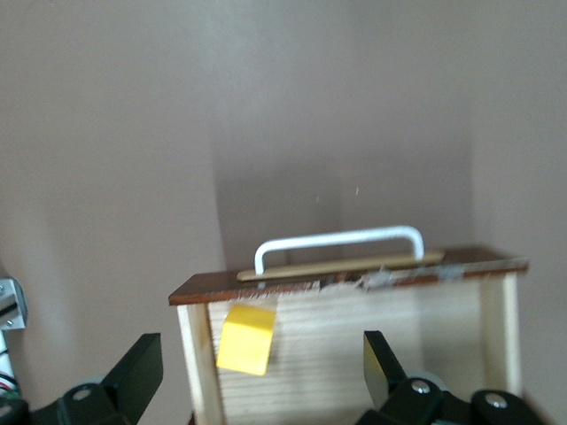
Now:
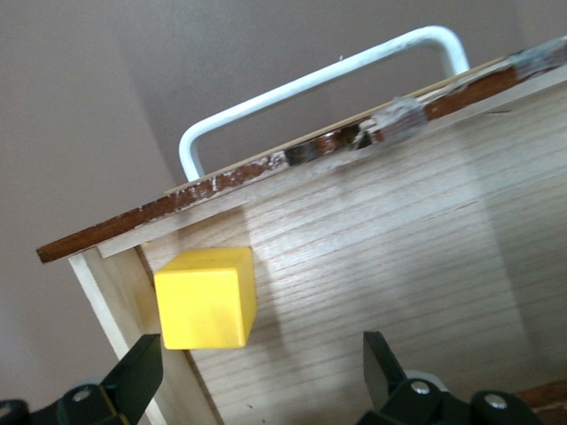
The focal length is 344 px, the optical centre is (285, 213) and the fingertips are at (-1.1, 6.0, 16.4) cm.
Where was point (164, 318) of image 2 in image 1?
[222, 348]
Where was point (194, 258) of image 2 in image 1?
[244, 315]
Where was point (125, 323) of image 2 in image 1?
[195, 345]
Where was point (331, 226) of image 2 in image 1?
[328, 311]
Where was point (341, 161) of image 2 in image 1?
[345, 287]
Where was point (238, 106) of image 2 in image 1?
[294, 241]
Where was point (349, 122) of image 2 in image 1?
[355, 271]
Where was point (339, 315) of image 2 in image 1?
[318, 365]
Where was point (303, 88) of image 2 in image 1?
[333, 242]
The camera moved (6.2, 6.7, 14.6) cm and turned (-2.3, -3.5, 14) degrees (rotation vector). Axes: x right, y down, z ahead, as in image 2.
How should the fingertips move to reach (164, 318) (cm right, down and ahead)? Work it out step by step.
Match in image 1: (222, 348)
Lens distortion: small
Corrected for the turn = (222, 348) rotated by (2.3, 3.5, -14) degrees = (276, 340)
Shift in x = 276 - 164 = 112 px
Pixels from centre = 276 - 285 = -9 px
Depth = (focal length * move right - pixels from centre * move ahead) / shift = (344 * 6.2 - (-9) * 14.6) / 112 = (2132.8 - (-131.4)) / 112 = 2264.2 / 112 = 20.2 cm
Right of the camera = (x - centre x) * depth / focal length = (164 - 285) * 20.2 / 344 = -7.1 cm
Down from the camera = (y - centre y) * depth / focal length = (318 - 213) * 20.2 / 344 = 6.2 cm
Offset = (right, down, depth) - fingertips = (-7.1, 6.2, 20.2) - (-1.1, 6.0, 16.4) = (-6.0, 0.2, 3.8) cm
Between the fingers? no
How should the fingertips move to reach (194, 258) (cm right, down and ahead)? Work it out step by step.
Match in image 1: (244, 315)
Lens distortion: small
Corrected for the turn = (244, 315) rotated by (2.3, 3.5, -14) degrees = (289, 304)
Shift in x = 289 - 194 = 95 px
Pixels from centre = 289 - 285 = 4 px
Depth = (focal length * move right - pixels from centre * move ahead) / shift = (344 * 6.2 - 4 * 14.6) / 95 = (2132.8 - 58.4) / 95 = 2074.4 / 95 = 21.8 cm
Right of the camera = (x - centre x) * depth / focal length = (194 - 285) * 21.8 / 344 = -5.8 cm
Down from the camera = (y - centre y) * depth / focal length = (258 - 213) * 21.8 / 344 = 2.9 cm
Offset = (right, down, depth) - fingertips = (-5.8, 2.9, 21.8) - (-1.1, 6.0, 16.4) = (-4.7, -3.1, 5.4) cm
Between the fingers? no
